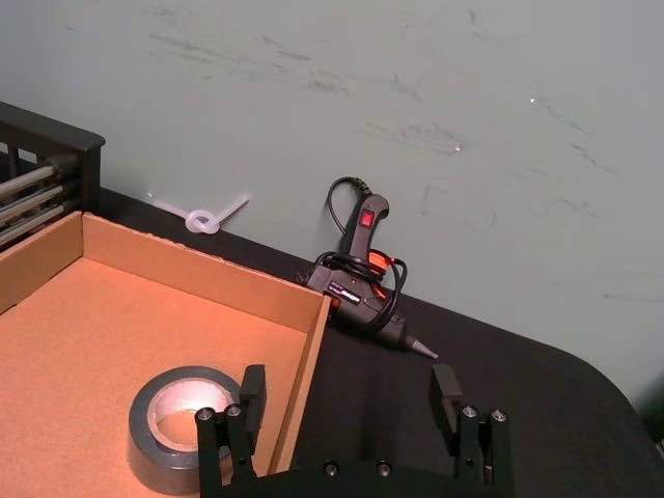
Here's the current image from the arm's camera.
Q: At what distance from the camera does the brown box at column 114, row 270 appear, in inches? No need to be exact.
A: 13 inches
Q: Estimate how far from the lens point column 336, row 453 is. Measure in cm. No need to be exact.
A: 24 centimetres
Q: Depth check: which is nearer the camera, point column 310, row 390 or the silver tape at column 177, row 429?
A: the silver tape at column 177, row 429
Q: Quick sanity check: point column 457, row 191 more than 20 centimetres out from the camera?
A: yep
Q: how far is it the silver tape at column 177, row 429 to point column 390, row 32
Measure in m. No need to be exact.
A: 0.30 metres
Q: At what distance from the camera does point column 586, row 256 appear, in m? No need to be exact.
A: 0.35 metres
